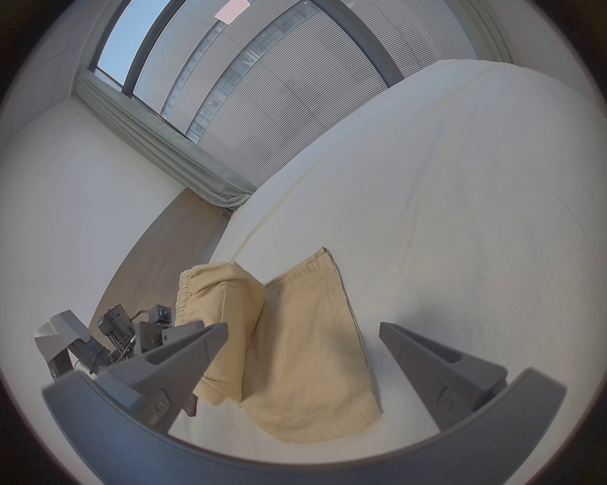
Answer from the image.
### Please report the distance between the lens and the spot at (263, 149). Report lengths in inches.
45 inches

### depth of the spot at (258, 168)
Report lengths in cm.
123 centimeters

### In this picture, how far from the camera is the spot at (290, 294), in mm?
289 millimeters

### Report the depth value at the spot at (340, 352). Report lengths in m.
0.17 meters

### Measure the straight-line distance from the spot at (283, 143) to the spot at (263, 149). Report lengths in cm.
16 centimeters

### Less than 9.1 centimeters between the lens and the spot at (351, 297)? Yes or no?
no

